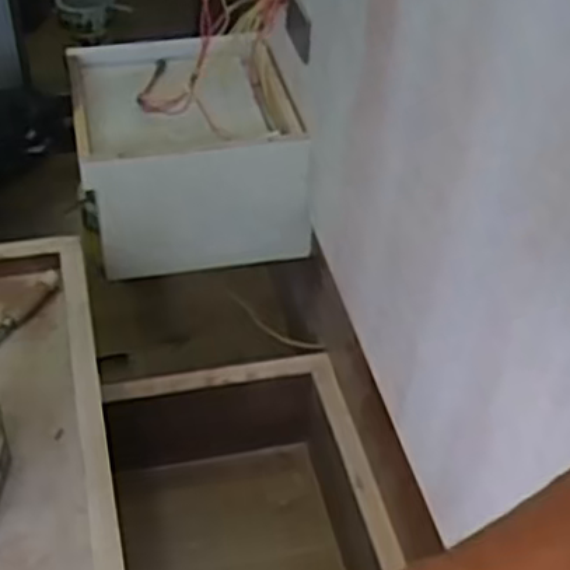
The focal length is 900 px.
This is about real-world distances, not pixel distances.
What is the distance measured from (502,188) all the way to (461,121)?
10.9 centimetres

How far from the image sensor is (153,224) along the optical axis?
1490 millimetres

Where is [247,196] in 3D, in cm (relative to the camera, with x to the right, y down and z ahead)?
(-6.3, -14.8, 149.2)

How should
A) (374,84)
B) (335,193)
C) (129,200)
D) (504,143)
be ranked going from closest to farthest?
(504,143) → (374,84) → (335,193) → (129,200)

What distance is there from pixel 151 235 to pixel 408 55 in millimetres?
660

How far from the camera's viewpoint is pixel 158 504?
151.6 centimetres

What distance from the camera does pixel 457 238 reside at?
915mm

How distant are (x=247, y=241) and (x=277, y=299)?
1.012 feet

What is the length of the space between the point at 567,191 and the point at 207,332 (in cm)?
122.8

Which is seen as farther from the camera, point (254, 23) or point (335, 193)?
point (254, 23)

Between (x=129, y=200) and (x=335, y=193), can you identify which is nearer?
(x=335, y=193)

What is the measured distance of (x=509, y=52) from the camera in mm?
784

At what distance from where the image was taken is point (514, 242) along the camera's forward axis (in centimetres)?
79.6

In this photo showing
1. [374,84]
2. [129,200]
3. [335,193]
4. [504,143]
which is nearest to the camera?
[504,143]

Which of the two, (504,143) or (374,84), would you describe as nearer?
(504,143)

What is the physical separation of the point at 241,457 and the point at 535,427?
882mm

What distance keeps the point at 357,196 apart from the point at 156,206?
0.425m

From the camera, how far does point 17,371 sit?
4.210 feet

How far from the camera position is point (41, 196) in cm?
194.0

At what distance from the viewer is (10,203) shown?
189.0cm

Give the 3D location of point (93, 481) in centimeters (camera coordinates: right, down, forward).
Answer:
(-24.0, 24.4, 112.0)

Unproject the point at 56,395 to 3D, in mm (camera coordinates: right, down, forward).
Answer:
(-317, 153, 1238)

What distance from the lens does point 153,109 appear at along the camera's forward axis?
4.768 ft
